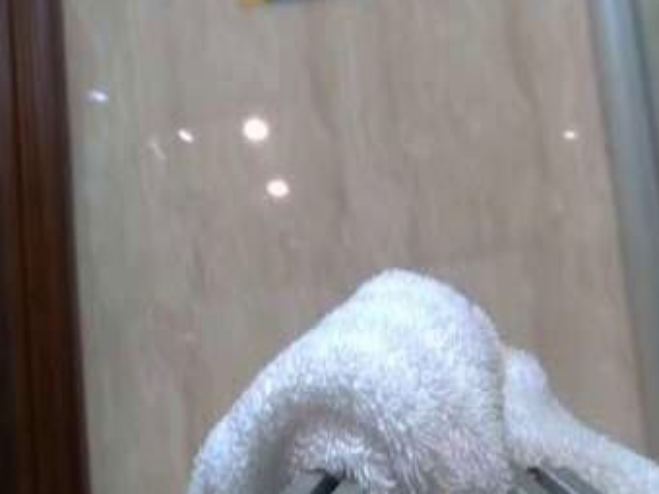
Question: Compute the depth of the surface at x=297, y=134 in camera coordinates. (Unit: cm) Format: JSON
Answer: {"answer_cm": 58.9}

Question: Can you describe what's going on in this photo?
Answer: A fluffy white cloth is bunched up at the bottom of the view, with the dark tips of what look like gripper fingers at the lower edge. Behind it is a glossy beige surface with soft streaks and several bright light reflections. A dark reddish-brown strip runs down the left side, and a greyish strip runs down the right.

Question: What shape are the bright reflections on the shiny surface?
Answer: The larger ones are roundish spots, while some smaller ones are more stretched out.

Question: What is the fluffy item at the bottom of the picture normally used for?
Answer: It looks like a towel, which is normally used for drying or wiping things.

